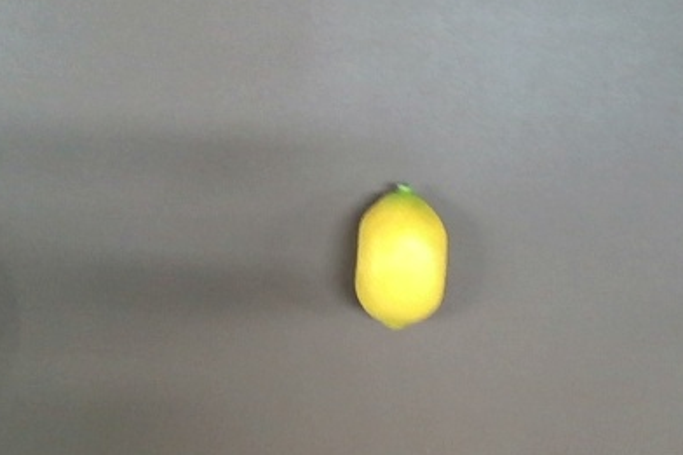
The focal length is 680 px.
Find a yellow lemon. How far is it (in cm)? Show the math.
Location: (403, 239)
Endpoints: (401, 185), (401, 326)
Size in the image = 326 - 185 = 141 px
Real size ≈ 9.0 cm
Distance from the camera = focal length * real size / size in the image = 680 * 9.0 / 141 = 43.4 cm
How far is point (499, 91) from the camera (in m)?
0.440
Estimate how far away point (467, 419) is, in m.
0.492
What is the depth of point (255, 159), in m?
0.450
